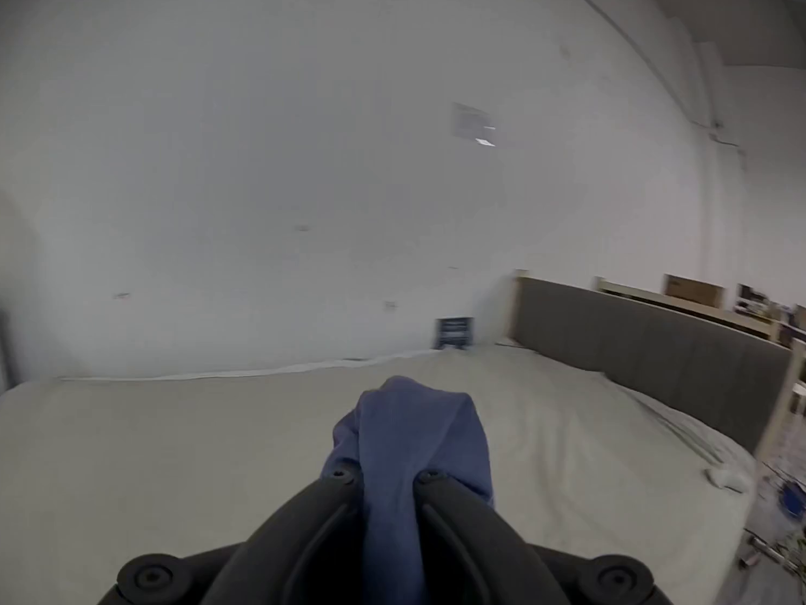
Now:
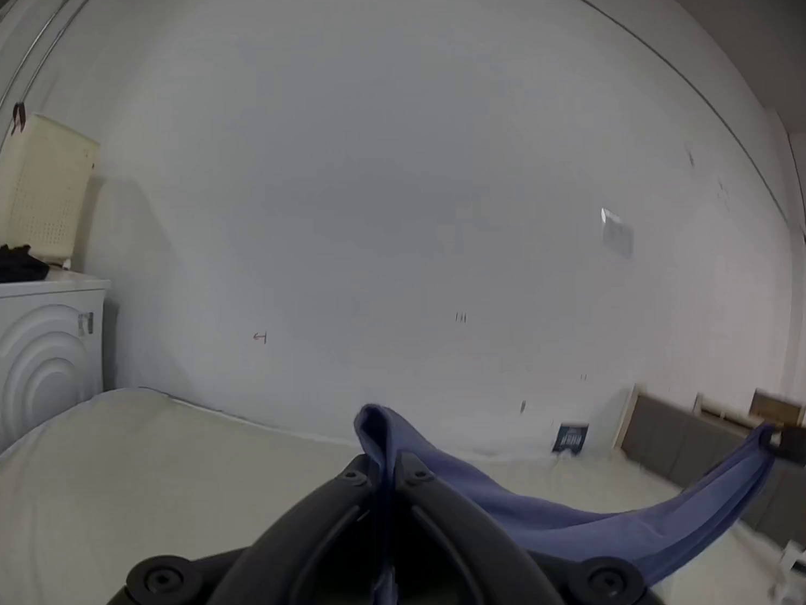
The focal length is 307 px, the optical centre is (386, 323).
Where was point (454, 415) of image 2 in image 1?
[319, 327]
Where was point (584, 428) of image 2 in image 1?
[466, 321]
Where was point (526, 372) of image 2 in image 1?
[385, 272]
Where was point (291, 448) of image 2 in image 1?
[156, 388]
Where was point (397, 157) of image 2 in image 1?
[220, 90]
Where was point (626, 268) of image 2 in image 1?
[485, 158]
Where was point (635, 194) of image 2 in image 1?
[491, 87]
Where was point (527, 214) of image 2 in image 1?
[361, 117]
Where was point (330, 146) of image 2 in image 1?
[157, 97]
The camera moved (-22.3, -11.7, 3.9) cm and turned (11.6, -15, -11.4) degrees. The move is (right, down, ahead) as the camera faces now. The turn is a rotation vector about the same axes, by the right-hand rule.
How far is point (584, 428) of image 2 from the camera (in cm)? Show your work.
Match in image 1: (466, 321)
Lens distortion: too large to triangulate
Depth by eye: about 116.2 cm
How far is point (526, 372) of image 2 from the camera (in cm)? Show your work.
Match in image 1: (385, 272)
Lens distortion: too large to triangulate
Depth by eye: about 109.3 cm
